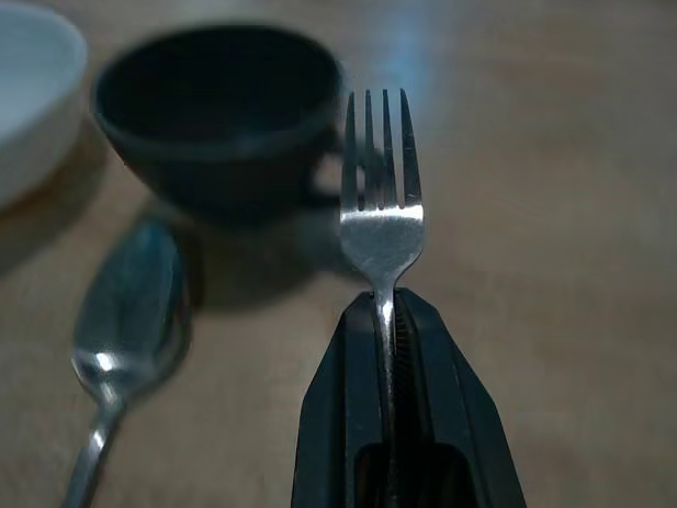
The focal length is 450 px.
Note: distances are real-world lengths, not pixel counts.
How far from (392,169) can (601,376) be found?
10.6 cm

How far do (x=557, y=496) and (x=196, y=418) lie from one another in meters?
0.113

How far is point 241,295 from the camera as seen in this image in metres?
0.175

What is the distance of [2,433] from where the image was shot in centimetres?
14.0

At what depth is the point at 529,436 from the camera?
0.476ft

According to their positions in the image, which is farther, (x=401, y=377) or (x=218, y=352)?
(x=218, y=352)

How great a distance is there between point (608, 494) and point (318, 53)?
18.5 cm

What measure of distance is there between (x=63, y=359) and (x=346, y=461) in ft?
0.443

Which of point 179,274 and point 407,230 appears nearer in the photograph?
point 407,230

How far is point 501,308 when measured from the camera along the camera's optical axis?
17.5 cm

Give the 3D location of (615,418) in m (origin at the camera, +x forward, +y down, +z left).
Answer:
(0.149, 0.054, -0.091)

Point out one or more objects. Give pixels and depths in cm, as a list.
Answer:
- silver fork (383, 216): 12.0 cm

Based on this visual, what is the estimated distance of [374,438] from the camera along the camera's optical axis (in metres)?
0.066

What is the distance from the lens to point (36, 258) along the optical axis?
187 mm

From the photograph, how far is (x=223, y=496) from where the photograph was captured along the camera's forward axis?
0.131 metres

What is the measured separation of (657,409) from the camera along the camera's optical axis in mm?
151

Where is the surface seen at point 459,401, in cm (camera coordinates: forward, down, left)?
(7.1, 2.3, -1.9)

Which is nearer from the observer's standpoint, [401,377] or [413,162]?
[401,377]
